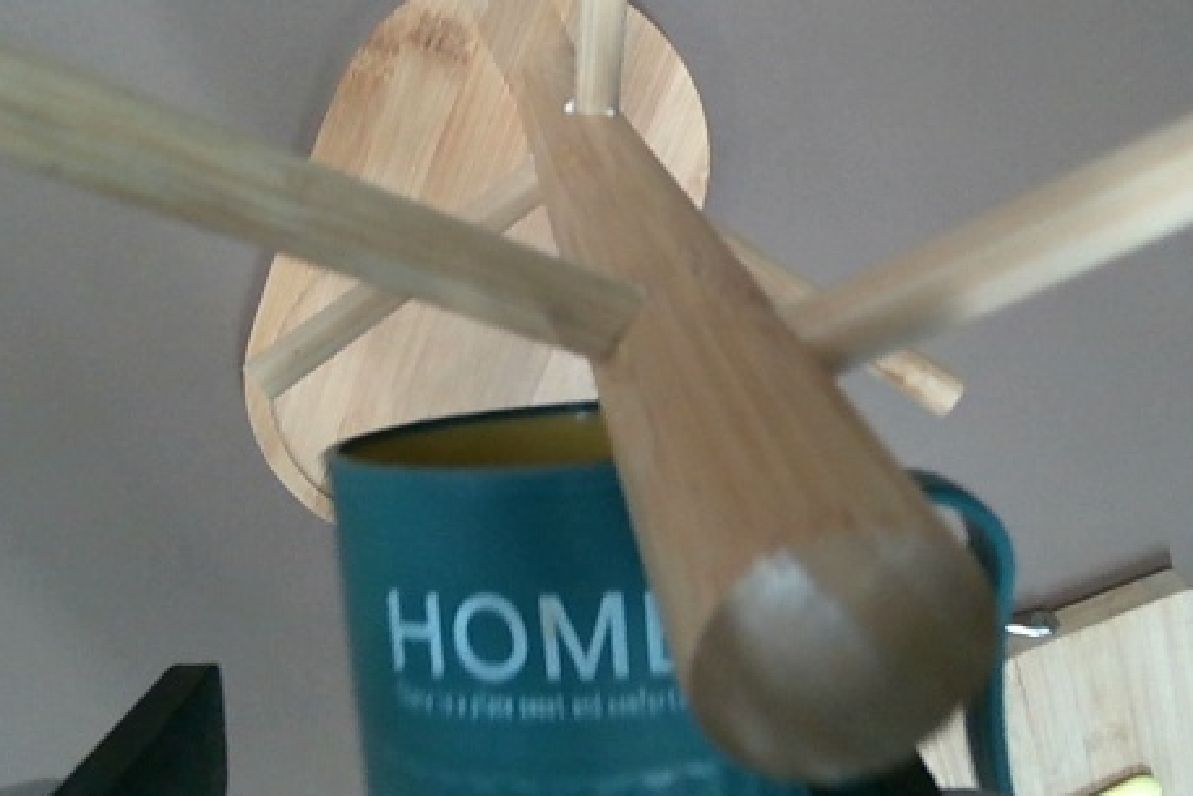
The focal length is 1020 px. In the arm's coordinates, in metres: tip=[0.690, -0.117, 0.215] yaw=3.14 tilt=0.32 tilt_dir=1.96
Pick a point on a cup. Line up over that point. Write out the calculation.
Cup: pixel (523, 750)
Going straight down, the gripper lands at: (521, 727)
Error right in the picture ≈ -0.001 m
Error up in the picture ≈ 0.024 m (as if seen from straight overhead; perspective puts the point's pixel below the landing spot)
Picture right, in the arm's axes = (cos(yaw), sin(yaw)) = (cos(3.14), sin(3.14)) = (-1.000, 0.002)
Picture up, in the arm's axes = (-sin(yaw), cos(yaw)) = (-0.002, -1.000)
Move = error right · picture right + error up · picture up = -0.001 · (-1.000, 0.002) + 0.024 · (-0.002, -1.000) = (0.001, -0.024) m
New position = tip + move = (0.690, -0.117) + (0.001, -0.024) = (0.691, -0.141) m
Distance to move = √(0.001² + (-0.024)²) = 0.024 m
Lined up before moving (within 0.02 m)? 0.024 ≥ 0.02, so no
